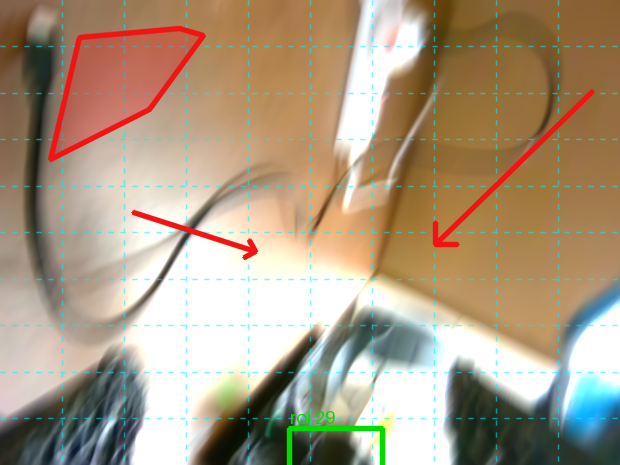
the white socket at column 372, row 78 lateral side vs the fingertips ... Right.
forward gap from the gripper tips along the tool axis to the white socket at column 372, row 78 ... 0.42 meters.
